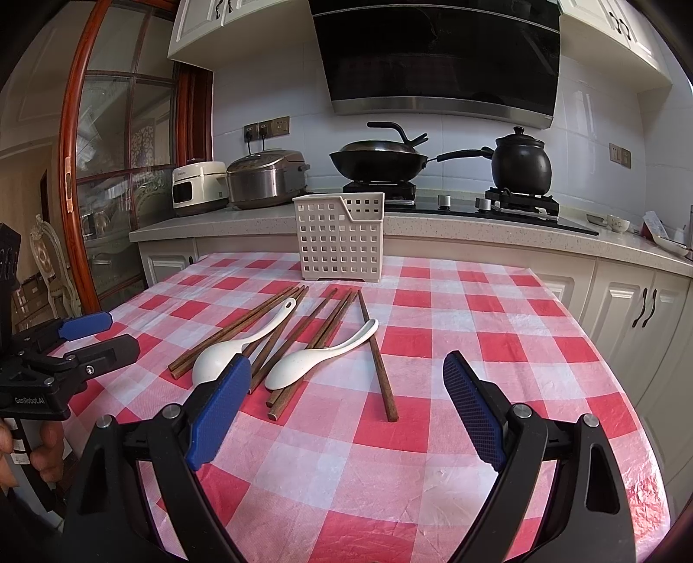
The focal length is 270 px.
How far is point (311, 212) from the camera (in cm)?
42.7
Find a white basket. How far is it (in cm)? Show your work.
Position in the image: (340, 227)
Edge pixels: (298, 237), (382, 237)
Size in pixels = 382 − 298 = 84 px
Real size ≈ 14.3 cm
Distance from the camera = focal length × real size / size in pixels = 270 × 14.3 / 84 = 46.0 cm
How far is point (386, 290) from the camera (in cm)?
42.8
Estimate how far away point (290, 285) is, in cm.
45.4
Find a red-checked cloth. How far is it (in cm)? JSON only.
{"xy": [330, 481], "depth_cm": 14.4}
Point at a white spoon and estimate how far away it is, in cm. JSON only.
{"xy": [297, 364], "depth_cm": 23.4}
